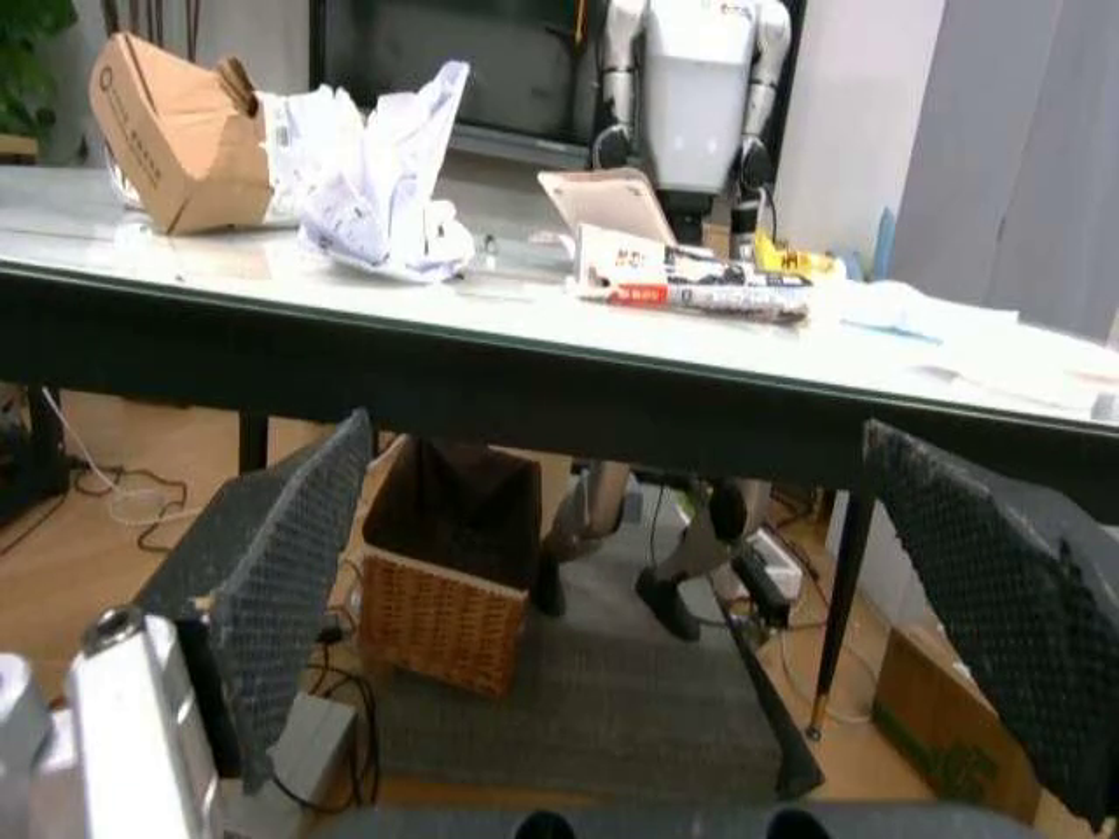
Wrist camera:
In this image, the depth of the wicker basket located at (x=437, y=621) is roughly 104.7 cm.
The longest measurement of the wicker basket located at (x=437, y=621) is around 28.8 cm.
